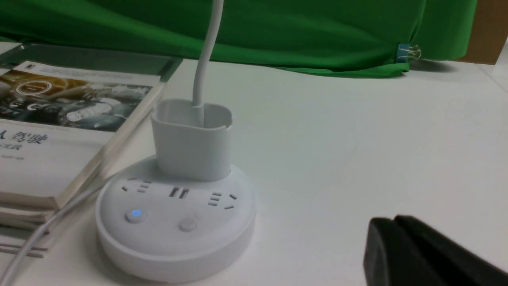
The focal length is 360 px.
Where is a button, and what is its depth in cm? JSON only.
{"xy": [136, 215], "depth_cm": 27.6}
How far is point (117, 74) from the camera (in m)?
0.469
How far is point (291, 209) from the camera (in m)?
0.339
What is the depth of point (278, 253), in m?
0.293
